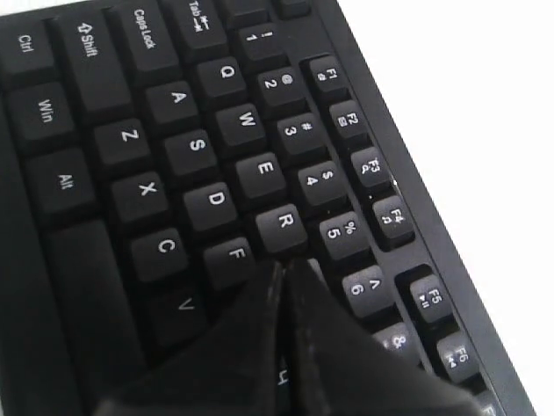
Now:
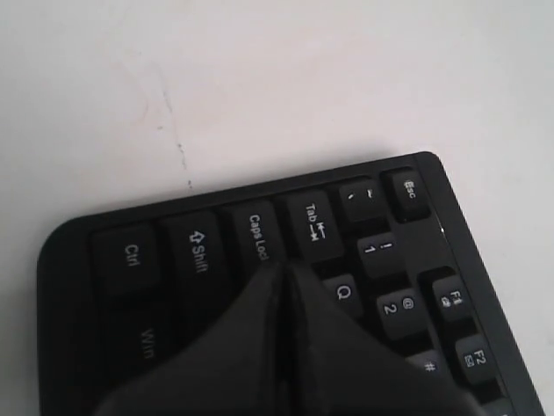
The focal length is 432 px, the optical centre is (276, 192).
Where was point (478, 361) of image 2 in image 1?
[351, 122]
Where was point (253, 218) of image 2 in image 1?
[138, 12]
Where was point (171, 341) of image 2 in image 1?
[67, 110]
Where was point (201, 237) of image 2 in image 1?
[89, 28]
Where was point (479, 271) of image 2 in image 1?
[357, 56]
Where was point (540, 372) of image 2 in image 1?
[429, 157]
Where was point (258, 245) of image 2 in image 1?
[144, 34]
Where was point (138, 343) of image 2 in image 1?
[36, 112]
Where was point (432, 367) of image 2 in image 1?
[309, 127]
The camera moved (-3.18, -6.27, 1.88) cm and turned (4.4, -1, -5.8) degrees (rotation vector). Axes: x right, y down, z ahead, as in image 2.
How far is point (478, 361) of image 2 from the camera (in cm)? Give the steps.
Same point in image 1: (351, 122)
Lens distortion: small
Without the rotation = (351, 122) rotated by (-4.4, 1, 5.8) degrees = (363, 164)
Shift in y = 164 - 361 = -197 px
Pixels from centre = 164 - 192 = -28 px
Depth = (focal length * move down - pixels from centre * move ahead) / shift = (432 * (-6.27) - (-28) * 1.88) / (-197) = (-2708.64 - (-52.64)) / (-197) = -2656 / (-197) = 13.5 cm
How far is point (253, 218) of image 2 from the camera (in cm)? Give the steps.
Same point in image 1: (138, 12)
Lens distortion: small
Without the rotation = (138, 12) rotated by (-4.4, 1, 5.8) degrees = (167, 38)
Shift in y = 38 - 218 = -180 px
Pixels from centre = 38 - 192 = -154 px
Depth = (focal length * move down - pixels from centre * move ahead) / shift = (432 * (-6.27) - (-154) * 1.88) / (-180) = (-2708.64 - (-289.52)) / (-180) = -2419.12 / (-180) = 13.4 cm
